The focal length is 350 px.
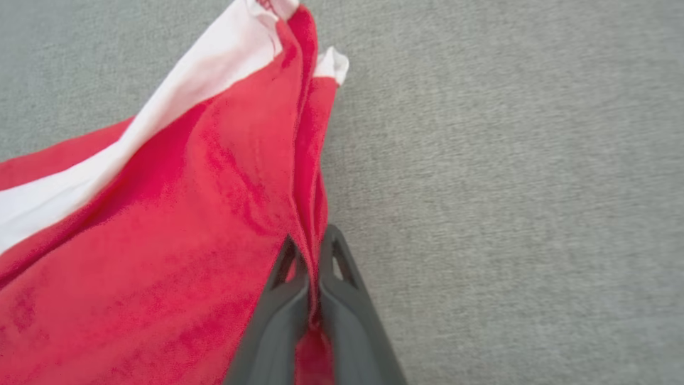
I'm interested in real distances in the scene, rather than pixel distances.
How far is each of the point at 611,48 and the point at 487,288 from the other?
0.119m

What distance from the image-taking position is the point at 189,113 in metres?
0.150

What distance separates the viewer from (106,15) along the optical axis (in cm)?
18.7

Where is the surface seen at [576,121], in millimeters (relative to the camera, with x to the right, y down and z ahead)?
(94, -28, 154)

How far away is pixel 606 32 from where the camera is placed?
0.167m

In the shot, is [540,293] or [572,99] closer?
[540,293]

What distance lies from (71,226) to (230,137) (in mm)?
84

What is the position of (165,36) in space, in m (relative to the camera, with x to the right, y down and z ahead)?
(-0.093, -0.082, 0.177)

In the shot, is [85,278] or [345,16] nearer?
[85,278]

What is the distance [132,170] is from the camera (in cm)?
14.8

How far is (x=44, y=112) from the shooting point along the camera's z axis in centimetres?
16.7

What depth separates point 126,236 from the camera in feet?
0.450

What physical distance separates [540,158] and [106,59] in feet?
0.700

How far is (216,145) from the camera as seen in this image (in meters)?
0.141

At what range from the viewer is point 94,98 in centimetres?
16.7

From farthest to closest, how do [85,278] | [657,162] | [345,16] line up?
[345,16] > [657,162] > [85,278]

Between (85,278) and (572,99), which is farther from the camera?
(572,99)

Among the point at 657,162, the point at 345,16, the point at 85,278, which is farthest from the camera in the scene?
the point at 345,16

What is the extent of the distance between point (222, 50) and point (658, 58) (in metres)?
0.185

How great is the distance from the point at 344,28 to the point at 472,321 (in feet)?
0.457

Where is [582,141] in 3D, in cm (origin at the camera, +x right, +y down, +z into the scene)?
(9.5, -2.0, 15.1)

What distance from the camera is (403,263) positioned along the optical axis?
0.452 ft

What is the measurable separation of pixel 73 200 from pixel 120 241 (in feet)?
0.103
